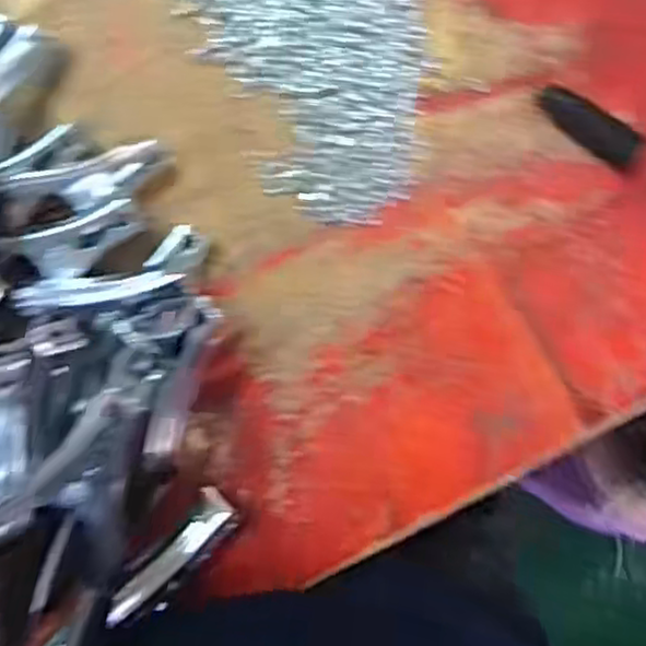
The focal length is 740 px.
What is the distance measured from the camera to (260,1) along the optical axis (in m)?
0.385

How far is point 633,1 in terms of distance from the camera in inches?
15.82

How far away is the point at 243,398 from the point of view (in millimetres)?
426

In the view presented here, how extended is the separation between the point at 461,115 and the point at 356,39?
0.242 feet

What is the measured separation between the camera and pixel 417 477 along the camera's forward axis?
0.436m

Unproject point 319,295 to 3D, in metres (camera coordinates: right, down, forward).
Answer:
(-0.002, -0.019, 0.419)

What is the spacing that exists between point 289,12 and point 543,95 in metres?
0.153

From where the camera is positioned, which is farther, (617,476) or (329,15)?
(617,476)

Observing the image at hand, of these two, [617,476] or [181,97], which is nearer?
[181,97]

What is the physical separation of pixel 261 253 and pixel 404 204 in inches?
3.35

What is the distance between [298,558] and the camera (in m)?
0.443

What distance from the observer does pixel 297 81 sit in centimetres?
39.4

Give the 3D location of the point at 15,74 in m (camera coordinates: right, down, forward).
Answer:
(-0.168, -0.135, 0.378)

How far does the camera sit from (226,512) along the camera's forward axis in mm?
410

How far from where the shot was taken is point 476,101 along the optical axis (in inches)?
16.03

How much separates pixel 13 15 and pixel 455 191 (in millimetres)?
269

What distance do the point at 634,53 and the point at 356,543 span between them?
318mm

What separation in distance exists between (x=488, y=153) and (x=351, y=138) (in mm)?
79

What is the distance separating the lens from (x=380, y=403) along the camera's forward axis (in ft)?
1.410

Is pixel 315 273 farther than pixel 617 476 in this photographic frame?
No

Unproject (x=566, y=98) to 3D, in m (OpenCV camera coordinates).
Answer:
(0.139, -0.129, 0.409)
